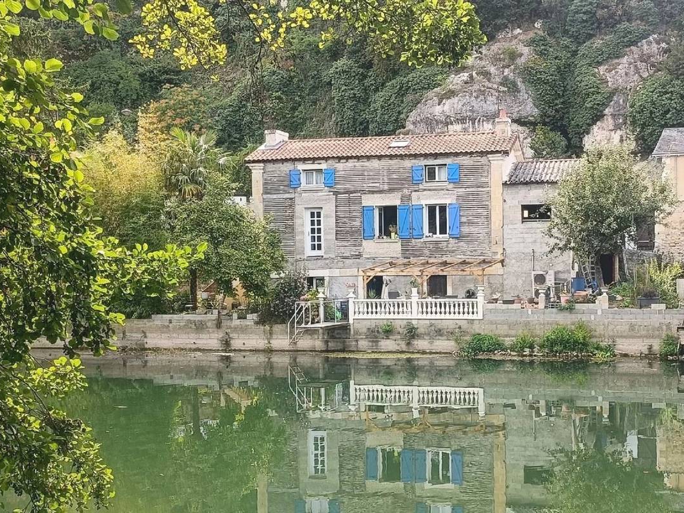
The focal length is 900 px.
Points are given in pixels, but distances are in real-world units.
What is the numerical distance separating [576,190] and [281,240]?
10.3 meters

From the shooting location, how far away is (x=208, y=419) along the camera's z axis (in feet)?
60.6

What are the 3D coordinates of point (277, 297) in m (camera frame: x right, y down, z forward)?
(-2.02, 1.29, 28.17)

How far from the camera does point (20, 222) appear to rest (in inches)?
172

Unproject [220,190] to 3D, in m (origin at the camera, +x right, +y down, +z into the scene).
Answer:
(-3.81, -2.06, 28.27)

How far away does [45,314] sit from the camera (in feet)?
14.7

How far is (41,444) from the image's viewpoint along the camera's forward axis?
460 cm

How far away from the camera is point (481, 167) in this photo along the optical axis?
30655 millimetres

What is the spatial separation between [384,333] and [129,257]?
2186 centimetres

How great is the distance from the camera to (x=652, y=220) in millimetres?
27215

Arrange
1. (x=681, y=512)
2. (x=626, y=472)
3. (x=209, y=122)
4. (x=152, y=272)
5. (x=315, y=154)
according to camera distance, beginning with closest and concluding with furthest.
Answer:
(x=152, y=272)
(x=681, y=512)
(x=626, y=472)
(x=315, y=154)
(x=209, y=122)

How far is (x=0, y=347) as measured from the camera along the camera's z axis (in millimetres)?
4622

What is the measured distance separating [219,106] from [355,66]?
7.87 m

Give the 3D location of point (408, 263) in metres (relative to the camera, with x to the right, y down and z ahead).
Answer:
(2.25, 0.25, 30.51)

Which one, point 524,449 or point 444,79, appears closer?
point 524,449

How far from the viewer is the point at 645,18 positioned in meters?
51.6

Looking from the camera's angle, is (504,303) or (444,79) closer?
(504,303)

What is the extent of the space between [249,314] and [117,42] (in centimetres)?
3336

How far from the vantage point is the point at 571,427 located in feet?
56.0

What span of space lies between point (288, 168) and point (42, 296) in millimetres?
28140

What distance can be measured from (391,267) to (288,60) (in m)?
25.4

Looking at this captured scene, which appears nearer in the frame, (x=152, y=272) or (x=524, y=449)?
(x=152, y=272)

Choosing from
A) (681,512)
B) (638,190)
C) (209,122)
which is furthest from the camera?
(209,122)
